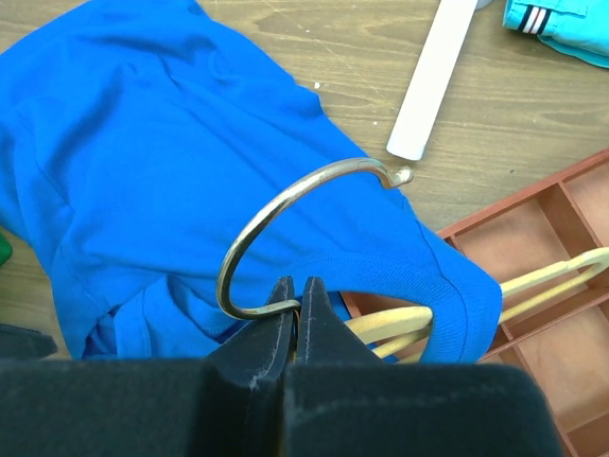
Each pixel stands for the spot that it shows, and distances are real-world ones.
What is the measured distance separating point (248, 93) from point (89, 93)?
15.2 cm

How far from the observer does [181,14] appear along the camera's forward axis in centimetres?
39.7

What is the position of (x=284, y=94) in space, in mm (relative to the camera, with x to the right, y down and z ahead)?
(-17, -114, 357)

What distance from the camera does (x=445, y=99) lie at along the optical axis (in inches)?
14.20

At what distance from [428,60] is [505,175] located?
11.6 centimetres

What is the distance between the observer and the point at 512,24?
333 mm

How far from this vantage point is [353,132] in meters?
0.367

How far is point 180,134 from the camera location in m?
0.364

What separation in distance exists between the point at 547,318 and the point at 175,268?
28.5 cm

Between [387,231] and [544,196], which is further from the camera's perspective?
[544,196]

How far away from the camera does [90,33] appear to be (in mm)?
402

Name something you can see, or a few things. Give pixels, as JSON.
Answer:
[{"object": "hanger", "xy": [390, 321]}, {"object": "metal hook", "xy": [327, 171]}]

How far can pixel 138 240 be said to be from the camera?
0.361 m

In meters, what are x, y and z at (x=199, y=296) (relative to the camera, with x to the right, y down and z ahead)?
(-0.085, 0.055, 0.341)

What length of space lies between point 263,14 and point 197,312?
28.7 cm

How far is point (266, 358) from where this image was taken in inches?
3.10

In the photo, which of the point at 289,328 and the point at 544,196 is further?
the point at 544,196

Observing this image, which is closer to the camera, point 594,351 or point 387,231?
point 387,231
